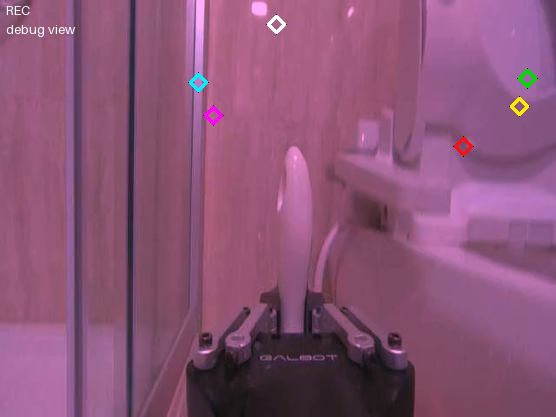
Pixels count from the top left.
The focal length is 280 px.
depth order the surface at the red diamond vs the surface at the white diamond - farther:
the surface at the white diamond
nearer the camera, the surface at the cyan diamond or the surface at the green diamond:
the surface at the green diamond
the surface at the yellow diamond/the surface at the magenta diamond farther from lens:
the surface at the magenta diamond
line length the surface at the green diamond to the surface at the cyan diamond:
0.676 meters
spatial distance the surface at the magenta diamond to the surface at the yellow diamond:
0.631 meters
